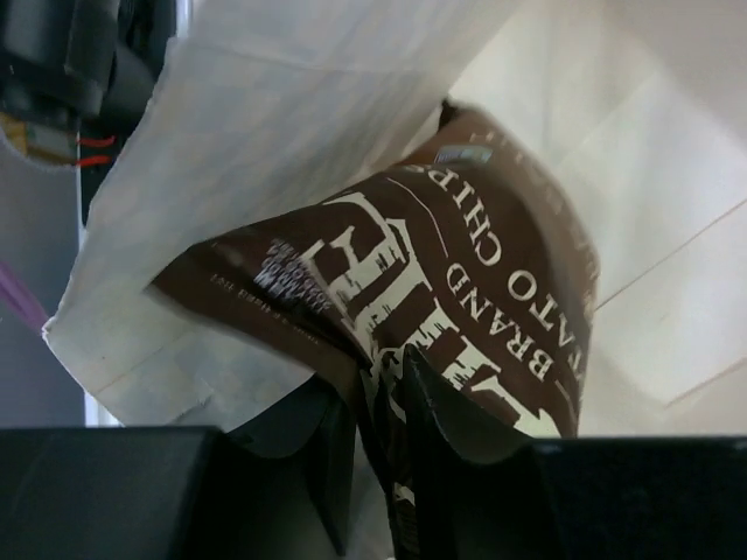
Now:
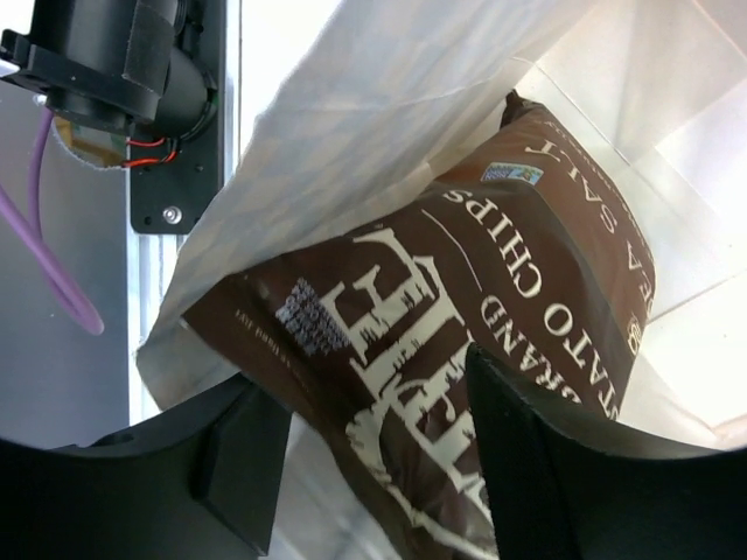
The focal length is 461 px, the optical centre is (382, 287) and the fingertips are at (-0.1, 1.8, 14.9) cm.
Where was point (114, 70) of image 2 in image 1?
[55, 60]
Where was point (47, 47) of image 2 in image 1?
out of view
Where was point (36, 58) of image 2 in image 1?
out of view
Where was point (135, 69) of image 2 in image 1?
[78, 60]
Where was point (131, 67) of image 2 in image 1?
[73, 57]
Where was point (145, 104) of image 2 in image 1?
[89, 97]
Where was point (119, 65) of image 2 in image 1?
[60, 55]
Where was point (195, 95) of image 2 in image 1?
[145, 91]
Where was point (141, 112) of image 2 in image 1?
[85, 106]
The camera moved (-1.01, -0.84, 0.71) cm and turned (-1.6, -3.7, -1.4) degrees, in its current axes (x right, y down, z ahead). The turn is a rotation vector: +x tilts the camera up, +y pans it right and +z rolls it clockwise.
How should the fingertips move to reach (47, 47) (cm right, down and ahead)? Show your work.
In image 1: out of view, so can't triangulate
Depth ≈ 20.0 cm
Right of the camera ≈ -14.8 cm
Down from the camera ≈ -10.6 cm
Offset = (right, down, depth) - fingertips = (-14.8, -10.6, 20.0) - (-0.1, 1.8, 14.9) = (-14.7, -12.4, 5.1) cm
Between the fingers? no
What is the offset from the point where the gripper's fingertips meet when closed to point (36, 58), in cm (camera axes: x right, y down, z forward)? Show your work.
In image 1: out of view, so can't triangulate
Depth ≈ 19.6 cm
Right of the camera ≈ -14.9 cm
Down from the camera ≈ -9.9 cm
Offset = (right, down, depth) - fingertips = (-14.9, -9.9, 19.6) - (-0.1, 1.8, 14.9) = (-14.8, -11.7, 4.7) cm
Between the fingers? no
